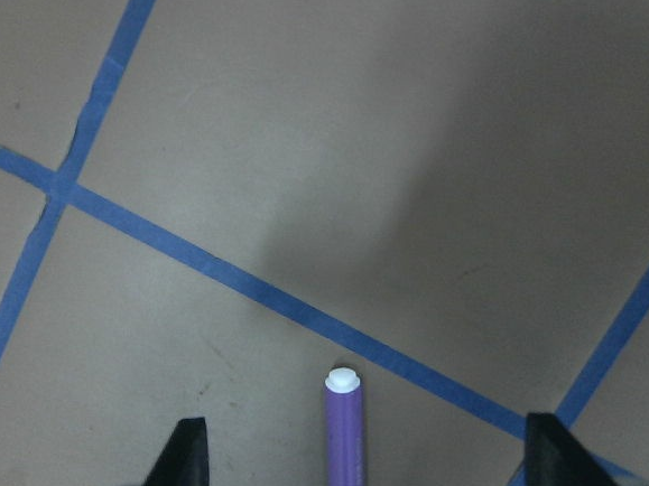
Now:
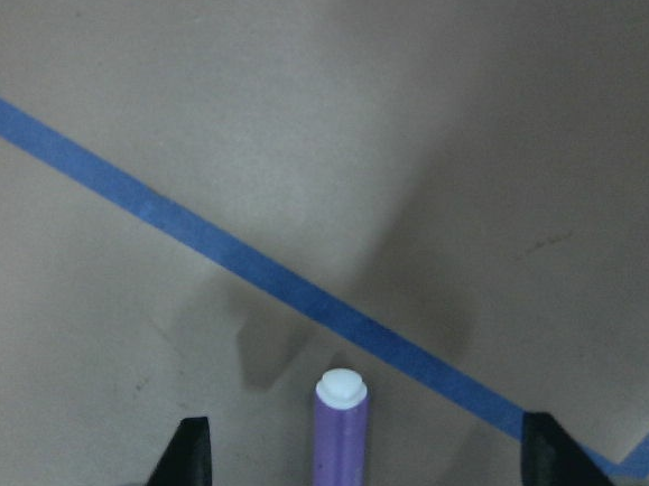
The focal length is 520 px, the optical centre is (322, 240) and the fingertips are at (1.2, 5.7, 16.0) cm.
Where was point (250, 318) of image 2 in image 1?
[277, 336]
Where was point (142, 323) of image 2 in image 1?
[204, 345]
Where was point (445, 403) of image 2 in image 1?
[416, 388]
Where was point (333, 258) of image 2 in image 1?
[331, 291]
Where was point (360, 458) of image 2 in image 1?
[359, 430]
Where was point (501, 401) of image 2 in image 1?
[455, 384]
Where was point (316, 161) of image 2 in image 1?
[315, 229]
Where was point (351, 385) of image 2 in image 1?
[349, 377]
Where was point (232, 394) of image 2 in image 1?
[267, 393]
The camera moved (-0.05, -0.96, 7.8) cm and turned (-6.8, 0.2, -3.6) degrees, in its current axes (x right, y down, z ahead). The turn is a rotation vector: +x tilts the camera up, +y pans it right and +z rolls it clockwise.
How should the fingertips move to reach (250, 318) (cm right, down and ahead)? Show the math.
Same point in image 1: (277, 336)
Lens distortion: small
Corrected for the turn = (277, 336) rotated by (6.8, -0.2, 3.6) degrees = (272, 270)
Disparity in y = 270 − 318 = -48 px
Pixels from centre = 270 − 240 = 30 px
Depth = (focal length × move down − pixels from centre × move ahead) / disparity = (520 × (-0.96) − 30 × 7.8) / (-48) = (-499.2 − 234) / (-48) = -733.2 / (-48) = 15.3 cm
Right of the camera = (x − centre x) × depth / focal length = (250 − 322) × 15.3 / 520 = -2.1 cm
Down from the camera = (y − centre y) × depth / focal length = (318 − 240) × 15.3 / 520 = 2.3 cm
Offset = (right, down, depth) − fingertips = (-2.1, 2.3, 15.3) − (1.2, 5.7, 16.0) = (-3.3, -3.4, -0.7) cm
Between the fingers? no
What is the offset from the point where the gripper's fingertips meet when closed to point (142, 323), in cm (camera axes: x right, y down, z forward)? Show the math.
Same point in image 1: (204, 345)
Lens distortion: small
Corrected for the turn = (204, 345) rotated by (6.8, -0.2, 3.6) degrees = (200, 275)
Disparity in x = 200 − 142 = 58 px
Pixels from centre = 200 − 322 = -122 px
Depth = (focal length × move right − pixels from centre × move ahead) / disparity = (520 × (-0.05) − (-122) × 7.8) / 58 = (-26 − (-951.6)) / 58 = 925.6 / 58 = 16.0 cm
Right of the camera = (x − centre x) × depth / focal length = (142 − 322) × 16.0 / 520 = -5.5 cm
Down from the camera = (y − centre y) × depth / focal length = (323 − 240) × 16.0 / 520 = 2.6 cm
Offset = (right, down, depth) − fingertips = (-5.5, 2.6, 16.0) − (1.2, 5.7, 16.0) = (-6.7, -3.1, 0.0) cm
Between the fingers? no
